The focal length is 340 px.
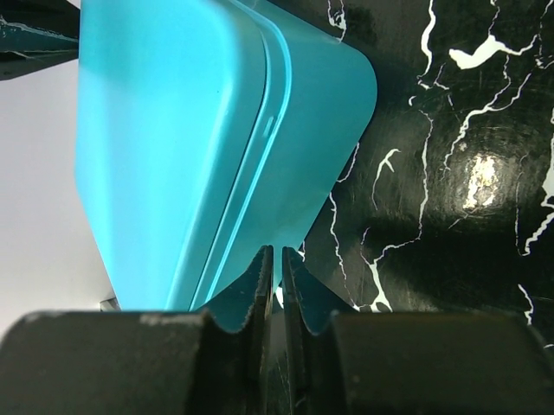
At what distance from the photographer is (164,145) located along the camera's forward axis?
0.442 ft

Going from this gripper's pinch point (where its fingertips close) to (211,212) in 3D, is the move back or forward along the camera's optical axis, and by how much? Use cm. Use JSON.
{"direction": "back", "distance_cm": 2.8}

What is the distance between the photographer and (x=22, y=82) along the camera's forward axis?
0.38 metres

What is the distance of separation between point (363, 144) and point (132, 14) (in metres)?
0.12

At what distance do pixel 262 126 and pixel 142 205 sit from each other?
8.3cm

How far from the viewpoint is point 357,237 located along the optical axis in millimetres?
159

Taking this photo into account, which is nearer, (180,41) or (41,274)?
(180,41)

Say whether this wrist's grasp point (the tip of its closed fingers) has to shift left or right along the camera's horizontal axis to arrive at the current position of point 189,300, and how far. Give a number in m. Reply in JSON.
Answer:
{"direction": "left", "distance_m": 0.039}

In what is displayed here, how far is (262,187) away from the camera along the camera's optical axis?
12.6 centimetres

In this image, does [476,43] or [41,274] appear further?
[41,274]

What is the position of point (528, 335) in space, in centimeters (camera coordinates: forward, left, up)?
(3.2, -2.4, -1.2)

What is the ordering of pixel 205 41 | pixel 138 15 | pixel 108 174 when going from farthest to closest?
1. pixel 108 174
2. pixel 138 15
3. pixel 205 41

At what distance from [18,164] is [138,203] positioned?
0.35m

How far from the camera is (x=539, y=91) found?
0.337 ft

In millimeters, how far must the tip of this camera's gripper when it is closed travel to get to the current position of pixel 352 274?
41

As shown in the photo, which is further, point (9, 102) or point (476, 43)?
point (9, 102)

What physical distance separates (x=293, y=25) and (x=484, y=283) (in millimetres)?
118

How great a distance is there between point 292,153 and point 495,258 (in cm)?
8.1

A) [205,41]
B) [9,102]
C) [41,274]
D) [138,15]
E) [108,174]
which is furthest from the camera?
[41,274]

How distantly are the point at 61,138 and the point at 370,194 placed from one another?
42.7 centimetres

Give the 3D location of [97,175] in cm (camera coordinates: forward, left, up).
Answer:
(22.2, 12.0, 2.3)

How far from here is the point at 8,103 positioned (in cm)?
38.2

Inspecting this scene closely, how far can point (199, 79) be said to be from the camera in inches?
4.24

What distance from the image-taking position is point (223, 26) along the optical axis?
9.7cm

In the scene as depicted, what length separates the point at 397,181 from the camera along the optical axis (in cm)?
14.0

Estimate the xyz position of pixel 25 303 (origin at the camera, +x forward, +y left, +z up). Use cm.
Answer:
(45.1, 34.3, -12.5)

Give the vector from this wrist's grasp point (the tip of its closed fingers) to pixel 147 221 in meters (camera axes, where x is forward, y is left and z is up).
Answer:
(0.008, 0.060, 0.014)
